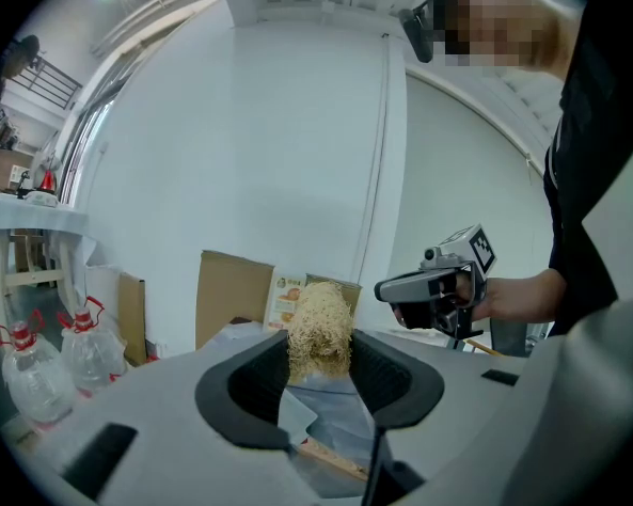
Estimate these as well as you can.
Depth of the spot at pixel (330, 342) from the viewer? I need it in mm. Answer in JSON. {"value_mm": 98}
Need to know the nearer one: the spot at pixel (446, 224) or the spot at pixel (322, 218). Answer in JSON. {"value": "spot at pixel (322, 218)"}
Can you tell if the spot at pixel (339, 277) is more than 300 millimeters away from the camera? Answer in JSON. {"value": true}
